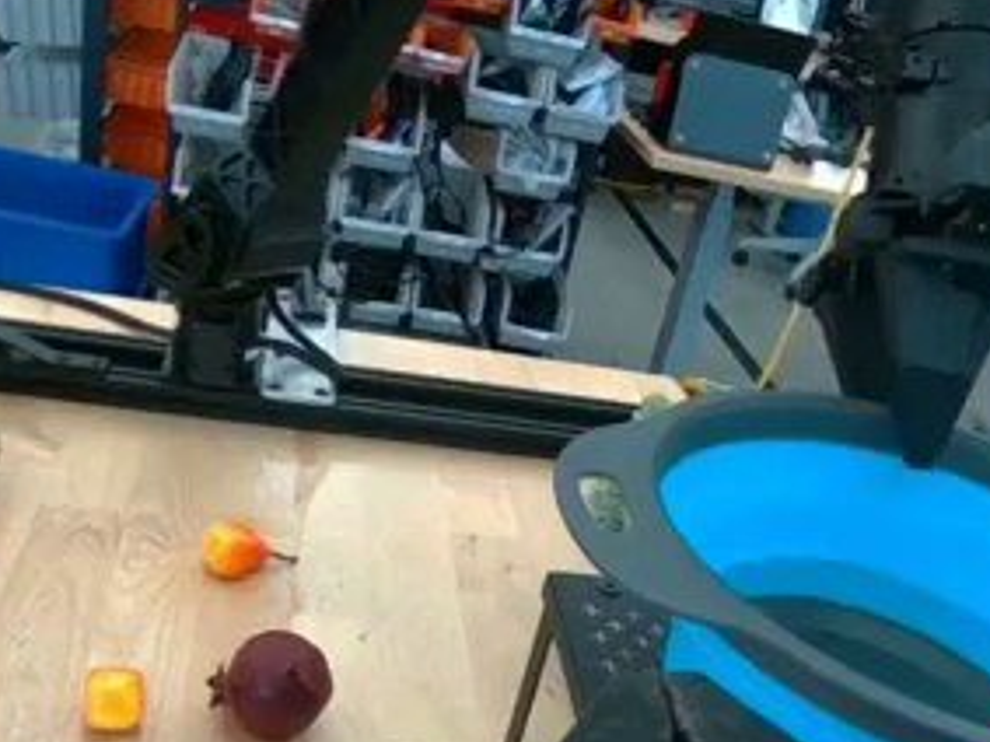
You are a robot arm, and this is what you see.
If I'm looking through this camera, how far away is the pomegranate at (x=271, y=687) in m?
About 0.5 meters from the camera.
Width of the pomegranate at (x=271, y=687) greater than 0.03 meters?
Yes.
What's the range from the camera to the blue crate in m?
Close to 2.2 meters.
